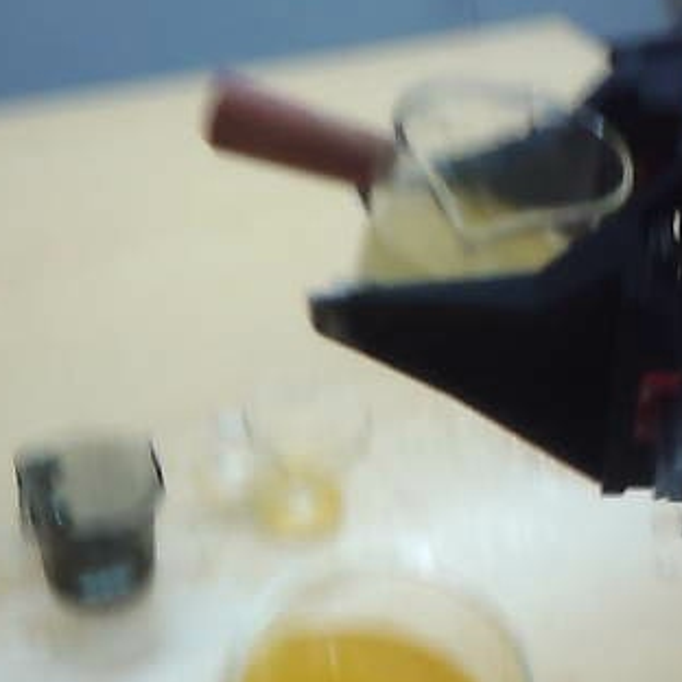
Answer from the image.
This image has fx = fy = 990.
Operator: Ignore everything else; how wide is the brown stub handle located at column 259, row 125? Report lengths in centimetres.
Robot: approx. 1.4 centimetres
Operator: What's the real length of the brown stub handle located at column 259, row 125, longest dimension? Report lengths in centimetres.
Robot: approx. 4.8 centimetres
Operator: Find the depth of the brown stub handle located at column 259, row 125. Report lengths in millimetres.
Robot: approx. 251 millimetres
